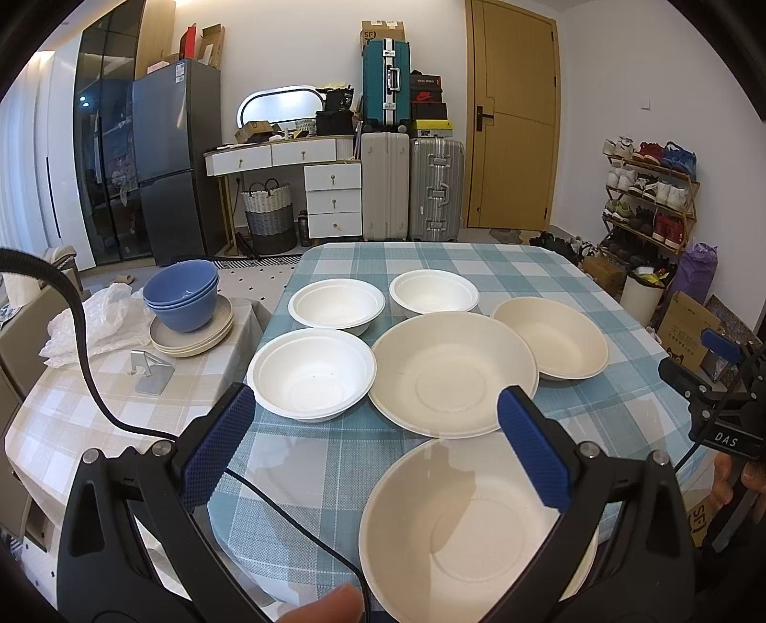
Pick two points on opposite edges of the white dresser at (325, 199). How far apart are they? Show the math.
True span: about 42.2 cm
Edges: (306, 201), (361, 198)
Apparent span = sqrt((361 - 306)^2 + (201 - 198)^2) = 55 px
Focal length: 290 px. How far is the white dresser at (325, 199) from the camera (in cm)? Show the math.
Distance = focal length * true span / apparent span = 290 * 42.2 / 55 = 222.5 cm
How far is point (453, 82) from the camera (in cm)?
219.4
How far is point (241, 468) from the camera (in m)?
0.28
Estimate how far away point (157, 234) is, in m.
2.07
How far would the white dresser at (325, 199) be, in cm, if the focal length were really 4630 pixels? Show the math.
Distance = focal length * true span / apparent span = 4630 * 42.2 / 55 = 3552.5 cm
